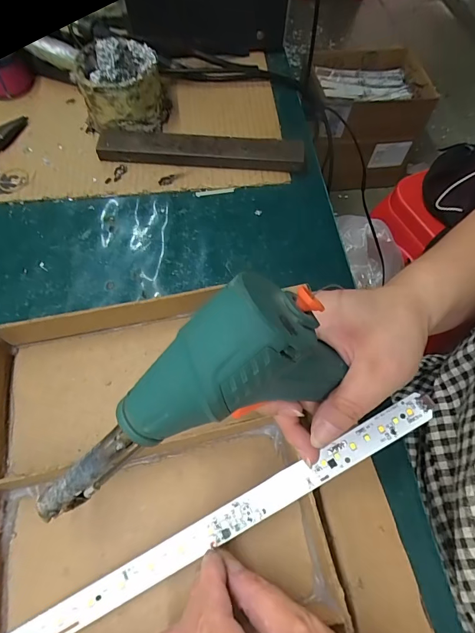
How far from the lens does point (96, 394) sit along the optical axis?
0.29m

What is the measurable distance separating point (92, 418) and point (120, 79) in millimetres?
319

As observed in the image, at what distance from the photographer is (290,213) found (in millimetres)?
369

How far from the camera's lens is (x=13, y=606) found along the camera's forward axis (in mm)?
228

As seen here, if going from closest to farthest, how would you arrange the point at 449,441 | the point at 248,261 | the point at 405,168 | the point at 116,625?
the point at 116,625, the point at 449,441, the point at 248,261, the point at 405,168

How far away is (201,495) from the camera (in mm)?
257

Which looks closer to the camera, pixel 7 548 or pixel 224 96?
pixel 7 548

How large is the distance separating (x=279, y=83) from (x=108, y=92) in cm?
19.9

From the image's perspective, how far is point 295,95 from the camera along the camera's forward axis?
0.44 m

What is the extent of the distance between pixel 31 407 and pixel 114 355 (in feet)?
0.23

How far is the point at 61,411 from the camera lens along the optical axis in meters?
0.28

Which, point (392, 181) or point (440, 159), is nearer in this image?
point (440, 159)

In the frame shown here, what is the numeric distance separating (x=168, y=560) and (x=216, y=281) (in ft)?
0.69

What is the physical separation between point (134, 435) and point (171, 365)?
38mm

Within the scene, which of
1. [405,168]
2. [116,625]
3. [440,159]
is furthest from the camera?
[405,168]

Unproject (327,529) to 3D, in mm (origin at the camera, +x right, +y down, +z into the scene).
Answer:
(59, 139, 246)

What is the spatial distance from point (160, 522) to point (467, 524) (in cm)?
18.4

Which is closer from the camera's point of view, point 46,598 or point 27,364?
point 46,598

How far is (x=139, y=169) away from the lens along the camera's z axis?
15.20 inches

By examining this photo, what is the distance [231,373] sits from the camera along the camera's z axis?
146 mm

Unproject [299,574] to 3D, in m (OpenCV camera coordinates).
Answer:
(0.039, 0.161, 0.236)

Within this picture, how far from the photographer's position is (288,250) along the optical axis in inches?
13.83

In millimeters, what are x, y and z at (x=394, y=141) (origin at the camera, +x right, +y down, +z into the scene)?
(491, -548, 1179)
